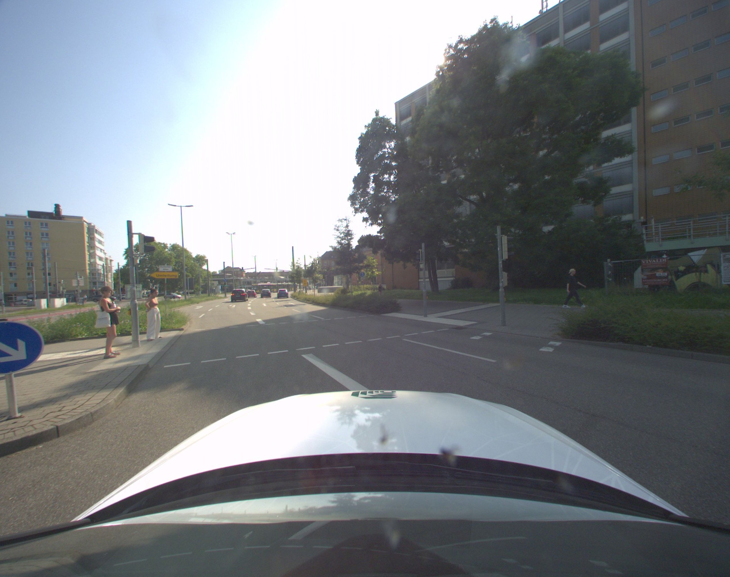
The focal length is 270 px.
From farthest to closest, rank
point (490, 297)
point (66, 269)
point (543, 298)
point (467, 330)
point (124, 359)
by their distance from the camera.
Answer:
point (66, 269) → point (490, 297) → point (543, 298) → point (467, 330) → point (124, 359)

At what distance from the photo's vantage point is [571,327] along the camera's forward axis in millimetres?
7256

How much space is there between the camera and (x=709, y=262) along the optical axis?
11910 mm

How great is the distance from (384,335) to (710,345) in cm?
703

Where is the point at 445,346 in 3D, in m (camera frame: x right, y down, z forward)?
(1.90, 1.48, 6.93)

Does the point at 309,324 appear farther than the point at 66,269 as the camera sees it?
No

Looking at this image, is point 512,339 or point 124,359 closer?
point 124,359

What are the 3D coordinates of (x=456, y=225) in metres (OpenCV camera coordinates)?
(5.75, -4.04, 18.17)

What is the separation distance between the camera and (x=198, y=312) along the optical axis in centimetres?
2059

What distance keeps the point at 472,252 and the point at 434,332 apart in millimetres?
11223

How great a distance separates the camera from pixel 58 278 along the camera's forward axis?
76.3 metres

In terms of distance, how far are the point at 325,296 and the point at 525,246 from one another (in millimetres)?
16700

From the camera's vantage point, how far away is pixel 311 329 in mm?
10324

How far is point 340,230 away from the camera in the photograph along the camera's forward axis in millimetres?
20677

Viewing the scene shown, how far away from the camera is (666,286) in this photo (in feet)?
42.1

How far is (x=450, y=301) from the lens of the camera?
1903cm

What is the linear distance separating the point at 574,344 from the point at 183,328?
1308cm

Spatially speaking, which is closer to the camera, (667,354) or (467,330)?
(667,354)

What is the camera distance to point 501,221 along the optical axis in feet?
55.7

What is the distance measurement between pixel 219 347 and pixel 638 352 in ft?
32.7

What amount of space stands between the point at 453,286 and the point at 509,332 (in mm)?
25823

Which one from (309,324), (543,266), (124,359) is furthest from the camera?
(543,266)

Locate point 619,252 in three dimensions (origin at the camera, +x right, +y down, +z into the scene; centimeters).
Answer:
(1794, -242, 1966)
